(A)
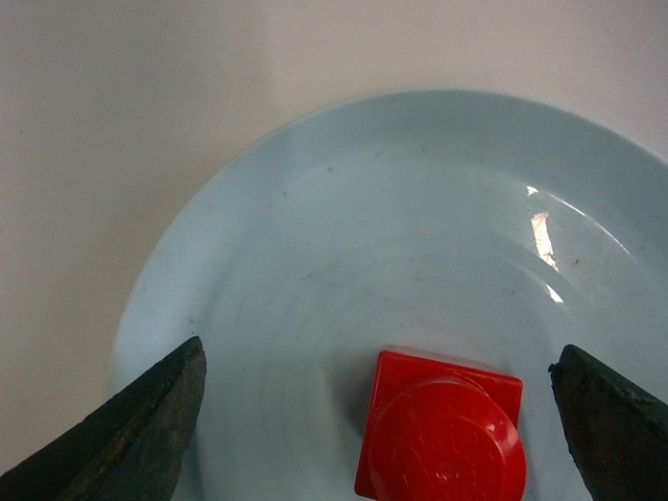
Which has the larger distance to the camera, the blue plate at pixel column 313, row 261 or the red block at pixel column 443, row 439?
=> The blue plate, it's more distant.
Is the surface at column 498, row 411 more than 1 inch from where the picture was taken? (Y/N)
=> Y
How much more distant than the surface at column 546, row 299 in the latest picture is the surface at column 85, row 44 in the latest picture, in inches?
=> 1.8 inches.
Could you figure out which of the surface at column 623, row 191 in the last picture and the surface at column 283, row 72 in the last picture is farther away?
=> the surface at column 283, row 72 in the last picture
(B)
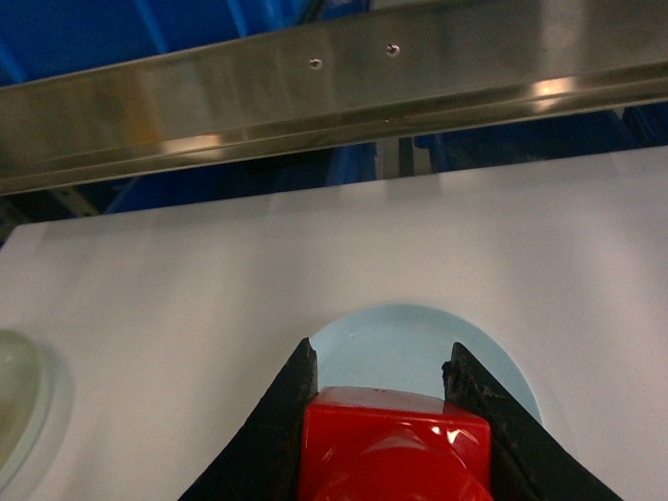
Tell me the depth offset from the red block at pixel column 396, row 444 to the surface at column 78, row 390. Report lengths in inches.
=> The surface at column 78, row 390 is 11.7 inches farther back.
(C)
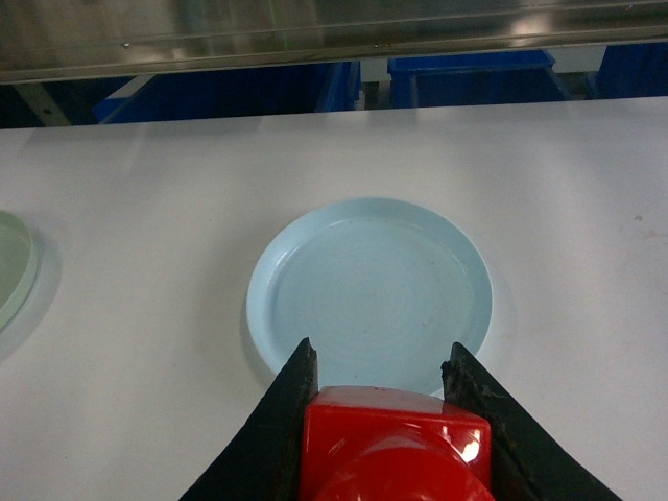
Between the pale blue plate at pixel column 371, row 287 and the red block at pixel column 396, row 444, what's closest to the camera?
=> Looks like the red block.
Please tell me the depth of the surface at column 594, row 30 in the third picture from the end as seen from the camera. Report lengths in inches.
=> It's 5.4 inches away.
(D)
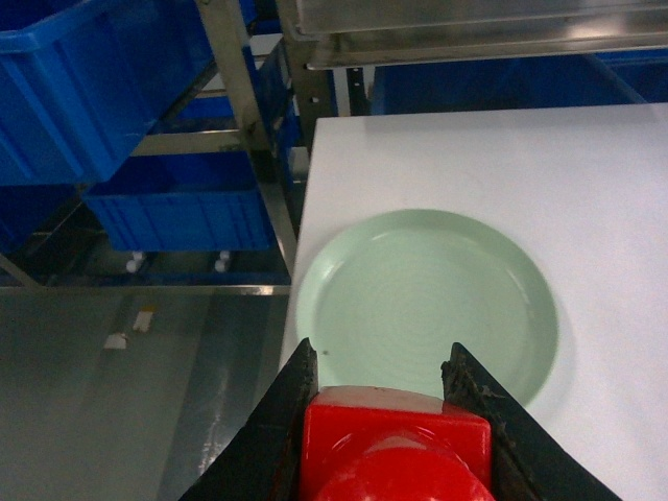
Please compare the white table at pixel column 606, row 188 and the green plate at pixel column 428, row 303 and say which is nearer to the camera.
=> Pretty sure it's the green plate.
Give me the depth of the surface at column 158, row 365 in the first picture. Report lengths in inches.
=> That's 3.3 inches.
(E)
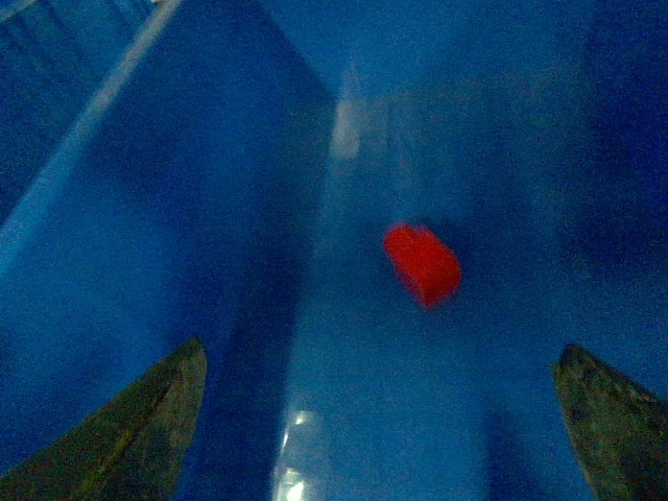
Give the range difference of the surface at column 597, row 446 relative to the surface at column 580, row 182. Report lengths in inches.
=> Close to -10.0 inches.
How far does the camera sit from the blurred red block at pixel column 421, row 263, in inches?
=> Maybe 11.3 inches.
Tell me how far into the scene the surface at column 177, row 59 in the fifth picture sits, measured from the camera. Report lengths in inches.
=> I'd estimate 11.8 inches.
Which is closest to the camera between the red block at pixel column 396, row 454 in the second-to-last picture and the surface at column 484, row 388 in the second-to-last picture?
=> The red block at pixel column 396, row 454 in the second-to-last picture sits closer.
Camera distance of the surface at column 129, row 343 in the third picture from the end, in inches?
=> The camera is 12.8 inches from the surface at column 129, row 343 in the third picture from the end.
